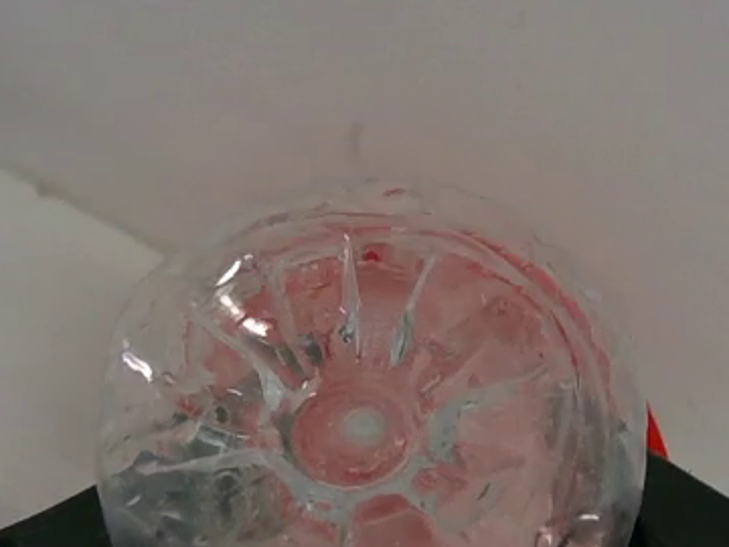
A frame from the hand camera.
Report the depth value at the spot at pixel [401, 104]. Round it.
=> 0.42 metres.
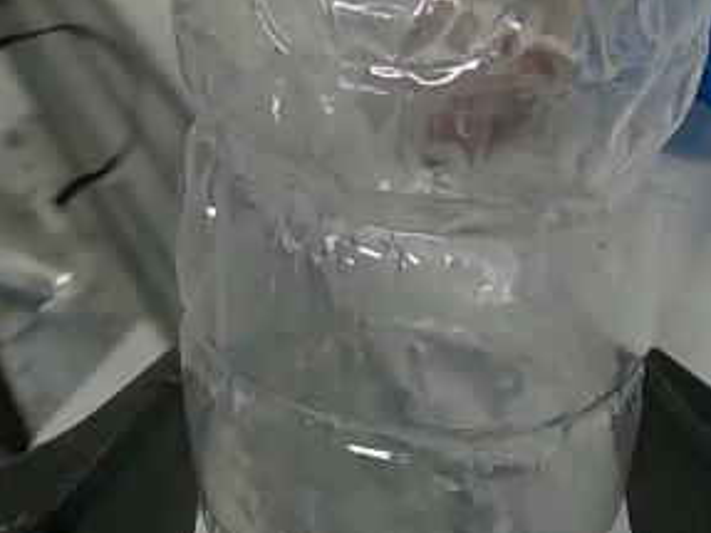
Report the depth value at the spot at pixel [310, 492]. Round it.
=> 0.12 metres.
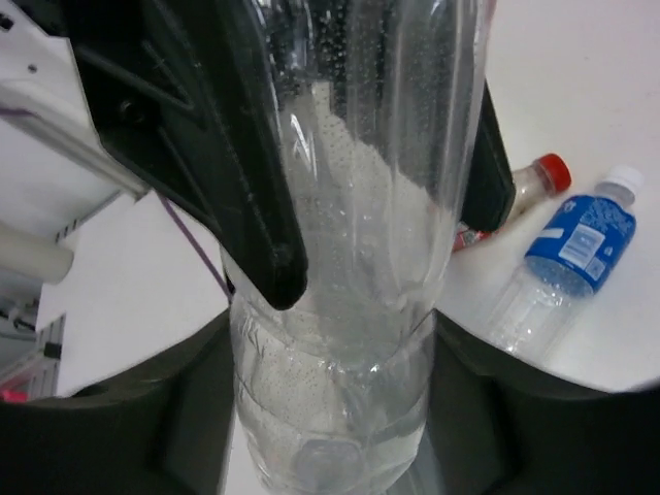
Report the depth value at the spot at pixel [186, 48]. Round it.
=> 0.07 metres.
